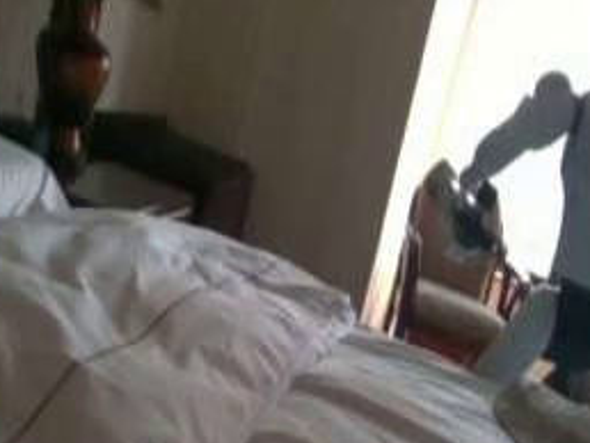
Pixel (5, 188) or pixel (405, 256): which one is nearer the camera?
pixel (5, 188)
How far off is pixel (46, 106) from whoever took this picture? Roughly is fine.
approx. 218 centimeters
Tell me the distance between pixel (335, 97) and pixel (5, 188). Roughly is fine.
approx. 219 centimeters
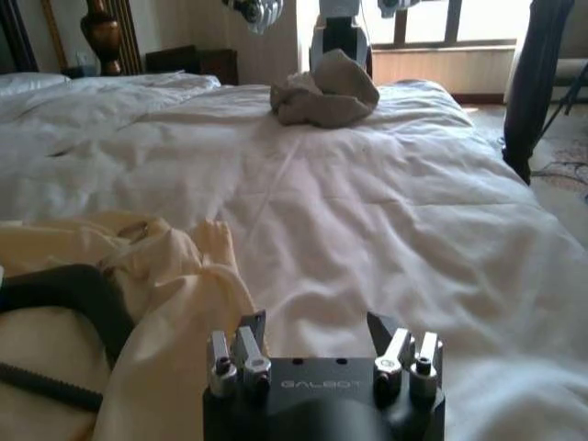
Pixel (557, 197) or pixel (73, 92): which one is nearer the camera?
pixel (73, 92)
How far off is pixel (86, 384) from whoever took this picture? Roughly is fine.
approx. 26 centimeters
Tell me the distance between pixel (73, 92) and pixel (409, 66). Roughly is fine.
approx. 352 centimeters
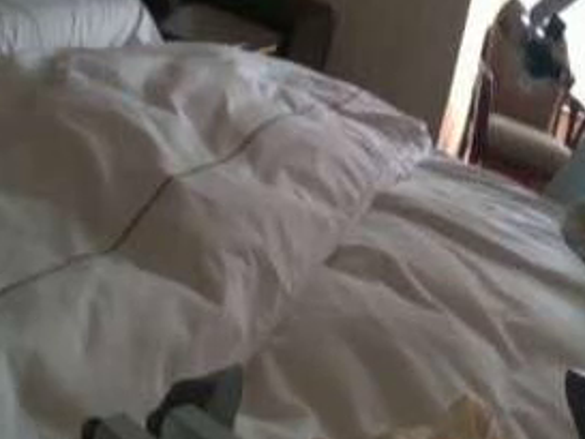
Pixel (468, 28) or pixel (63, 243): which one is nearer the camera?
pixel (63, 243)
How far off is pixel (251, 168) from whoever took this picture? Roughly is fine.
approx. 100 centimeters
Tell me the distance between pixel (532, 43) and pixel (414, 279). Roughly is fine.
approx. 81 centimeters
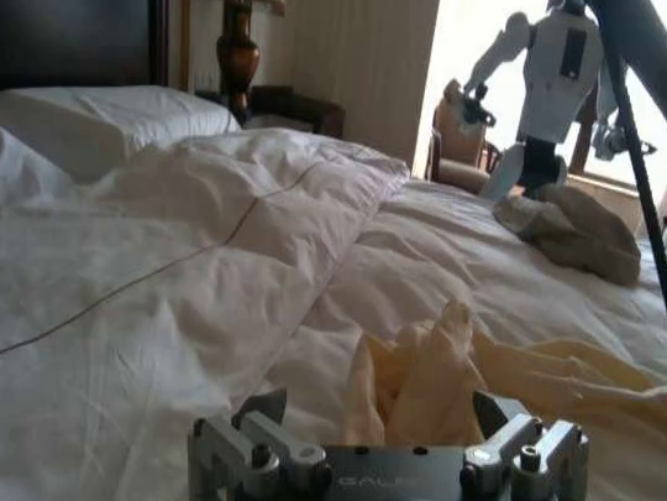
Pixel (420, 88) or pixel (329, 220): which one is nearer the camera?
pixel (329, 220)
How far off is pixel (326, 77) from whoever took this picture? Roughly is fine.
approx. 337 centimeters
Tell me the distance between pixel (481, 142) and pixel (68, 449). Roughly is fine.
approx. 356 centimeters
